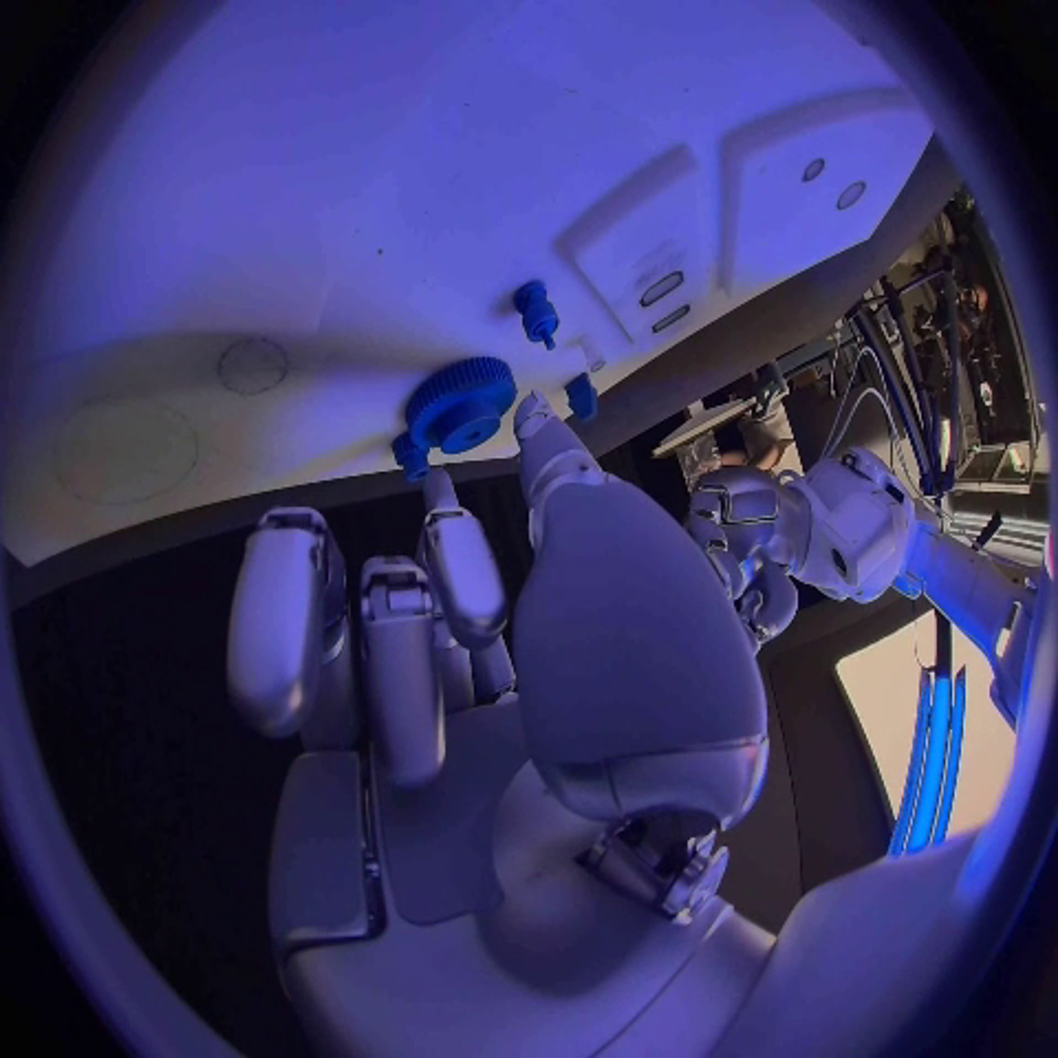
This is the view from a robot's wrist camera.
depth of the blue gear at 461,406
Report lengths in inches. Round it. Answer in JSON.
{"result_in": 5}

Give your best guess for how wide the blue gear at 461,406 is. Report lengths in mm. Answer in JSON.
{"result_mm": 55}

